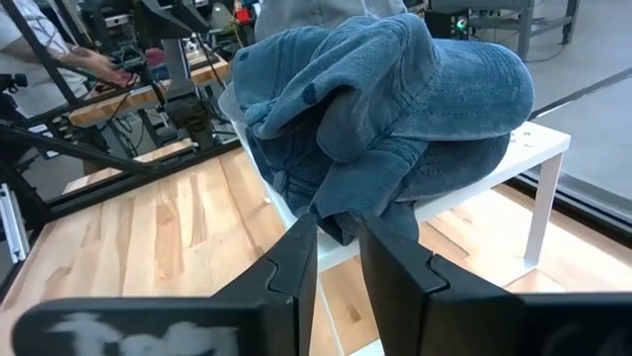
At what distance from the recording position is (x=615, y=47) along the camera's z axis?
2.749m

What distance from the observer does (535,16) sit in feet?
10.986

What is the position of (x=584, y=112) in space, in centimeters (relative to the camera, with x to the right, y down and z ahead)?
(177.0, -43.1, 208.5)

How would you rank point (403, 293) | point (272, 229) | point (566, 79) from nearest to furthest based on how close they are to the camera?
point (403, 293), point (272, 229), point (566, 79)

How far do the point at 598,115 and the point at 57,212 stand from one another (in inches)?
108.12

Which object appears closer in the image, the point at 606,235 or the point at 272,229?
the point at 606,235

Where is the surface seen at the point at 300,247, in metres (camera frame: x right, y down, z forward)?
(-0.003, 0.017, 0.078)

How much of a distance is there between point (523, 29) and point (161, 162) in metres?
3.536

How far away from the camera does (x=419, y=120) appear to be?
17.5cm

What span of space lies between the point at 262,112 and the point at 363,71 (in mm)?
89

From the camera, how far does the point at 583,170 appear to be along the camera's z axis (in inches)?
64.83

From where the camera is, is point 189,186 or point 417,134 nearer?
point 417,134

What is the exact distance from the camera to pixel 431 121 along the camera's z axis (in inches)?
7.02

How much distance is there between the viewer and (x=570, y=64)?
2.702m

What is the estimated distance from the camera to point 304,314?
0.232 ft

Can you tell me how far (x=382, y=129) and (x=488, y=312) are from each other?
0.128 m

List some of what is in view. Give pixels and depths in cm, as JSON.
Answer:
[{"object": "blue hat", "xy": [384, 108], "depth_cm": 16.2}]

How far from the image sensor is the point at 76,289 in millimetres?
473
